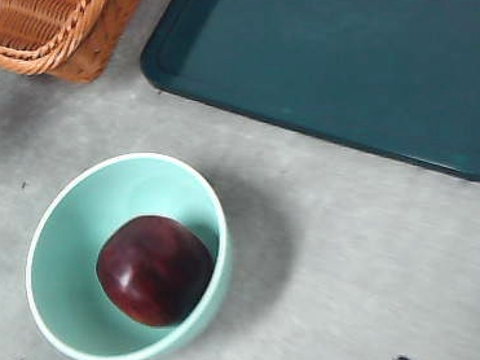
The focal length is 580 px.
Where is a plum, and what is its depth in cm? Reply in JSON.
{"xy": [155, 270], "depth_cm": 30.4}
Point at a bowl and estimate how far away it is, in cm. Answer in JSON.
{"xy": [65, 266], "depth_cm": 34.7}
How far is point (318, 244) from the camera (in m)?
0.337
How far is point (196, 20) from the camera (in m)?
0.429
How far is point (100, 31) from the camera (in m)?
0.420
